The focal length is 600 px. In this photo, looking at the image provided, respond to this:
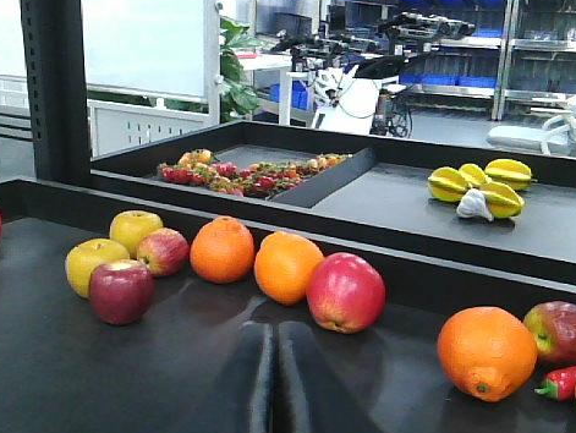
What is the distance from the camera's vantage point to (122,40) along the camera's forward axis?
5.857 feet

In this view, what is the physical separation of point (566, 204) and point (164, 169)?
884 millimetres

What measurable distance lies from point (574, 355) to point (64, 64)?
0.911 m

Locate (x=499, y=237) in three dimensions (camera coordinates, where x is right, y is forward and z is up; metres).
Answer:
(0.379, 1.104, -0.039)

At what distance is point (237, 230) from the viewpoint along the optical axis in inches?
33.61

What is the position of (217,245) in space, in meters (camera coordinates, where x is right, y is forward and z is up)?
(-0.099, 0.834, -0.040)

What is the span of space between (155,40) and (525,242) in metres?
1.168

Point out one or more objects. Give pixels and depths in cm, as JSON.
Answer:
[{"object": "oranges", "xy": [289, 266], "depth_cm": 77.8}]

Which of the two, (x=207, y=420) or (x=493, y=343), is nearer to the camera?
(x=207, y=420)

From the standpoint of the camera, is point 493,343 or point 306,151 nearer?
point 493,343

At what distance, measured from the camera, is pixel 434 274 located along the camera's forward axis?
0.795 metres

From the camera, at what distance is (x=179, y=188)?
3.565ft

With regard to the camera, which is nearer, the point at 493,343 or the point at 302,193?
the point at 493,343

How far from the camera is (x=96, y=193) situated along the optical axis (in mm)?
1032

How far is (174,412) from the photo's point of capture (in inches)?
22.81

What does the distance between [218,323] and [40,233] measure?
0.446 metres

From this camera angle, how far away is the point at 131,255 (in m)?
0.893

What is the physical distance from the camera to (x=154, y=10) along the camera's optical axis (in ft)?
5.594
